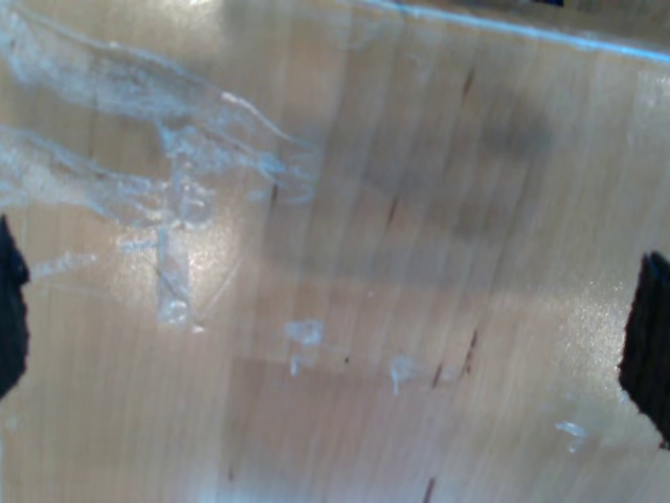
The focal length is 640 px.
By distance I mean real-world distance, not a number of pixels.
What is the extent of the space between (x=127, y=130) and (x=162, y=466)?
7.0 cm

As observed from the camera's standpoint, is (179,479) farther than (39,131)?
Yes

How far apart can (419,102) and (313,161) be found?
1.9 cm

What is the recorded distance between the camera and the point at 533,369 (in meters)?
0.115

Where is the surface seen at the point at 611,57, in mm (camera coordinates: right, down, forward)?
(38, -27, 91)

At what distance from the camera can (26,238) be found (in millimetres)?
109

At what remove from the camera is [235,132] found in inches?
3.89

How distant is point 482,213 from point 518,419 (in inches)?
1.70

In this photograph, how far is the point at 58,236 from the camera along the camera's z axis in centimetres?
10.8

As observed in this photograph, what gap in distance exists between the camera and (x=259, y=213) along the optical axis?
10.5cm

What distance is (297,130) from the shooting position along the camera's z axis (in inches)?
3.87

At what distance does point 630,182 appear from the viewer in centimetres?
9.9

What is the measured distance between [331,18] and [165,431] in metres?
0.084

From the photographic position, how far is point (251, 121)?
9.8 cm

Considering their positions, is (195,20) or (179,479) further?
(179,479)

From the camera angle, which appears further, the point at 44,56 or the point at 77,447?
the point at 77,447

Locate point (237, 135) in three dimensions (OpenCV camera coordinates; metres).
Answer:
(-0.016, -0.018, 0.099)

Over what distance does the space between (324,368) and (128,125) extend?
54 millimetres

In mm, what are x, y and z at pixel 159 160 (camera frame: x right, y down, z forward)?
(-29, -14, 102)

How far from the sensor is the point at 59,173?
10.3cm
